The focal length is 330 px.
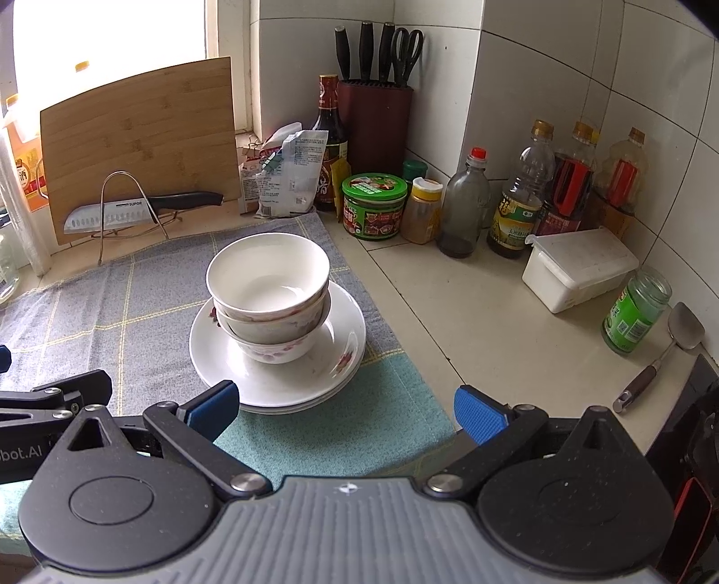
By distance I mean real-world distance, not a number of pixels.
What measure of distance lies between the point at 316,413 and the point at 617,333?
0.43 m

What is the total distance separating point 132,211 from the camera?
17.55 inches

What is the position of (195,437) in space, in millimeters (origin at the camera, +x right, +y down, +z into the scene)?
(-38, 32, 72)

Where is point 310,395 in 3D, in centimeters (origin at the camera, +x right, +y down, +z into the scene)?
(-3.3, 7.8, 29.1)

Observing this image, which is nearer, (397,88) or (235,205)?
(397,88)

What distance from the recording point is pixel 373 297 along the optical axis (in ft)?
1.43

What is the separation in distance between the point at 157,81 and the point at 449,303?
22.38 inches

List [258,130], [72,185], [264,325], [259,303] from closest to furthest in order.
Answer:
[264,325], [259,303], [72,185], [258,130]

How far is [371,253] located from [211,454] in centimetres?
45.8

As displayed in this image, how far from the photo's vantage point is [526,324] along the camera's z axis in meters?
0.41

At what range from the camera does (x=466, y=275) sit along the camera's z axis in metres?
0.48

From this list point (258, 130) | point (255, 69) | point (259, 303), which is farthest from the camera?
point (258, 130)

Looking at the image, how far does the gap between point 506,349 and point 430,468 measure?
0.18 metres

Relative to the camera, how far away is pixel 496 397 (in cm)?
33.6

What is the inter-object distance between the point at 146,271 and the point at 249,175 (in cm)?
24.2

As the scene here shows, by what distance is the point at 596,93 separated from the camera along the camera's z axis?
0.41 metres

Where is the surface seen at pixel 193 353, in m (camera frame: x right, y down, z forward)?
(-0.150, 0.045, 0.300)

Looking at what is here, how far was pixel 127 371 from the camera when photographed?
12.86 inches

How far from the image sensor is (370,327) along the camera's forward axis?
39.6 cm

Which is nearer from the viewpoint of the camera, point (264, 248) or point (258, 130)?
point (264, 248)

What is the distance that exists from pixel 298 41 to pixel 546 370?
0.64 metres

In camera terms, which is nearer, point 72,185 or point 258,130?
point 72,185

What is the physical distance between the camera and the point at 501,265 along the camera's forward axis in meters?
0.51
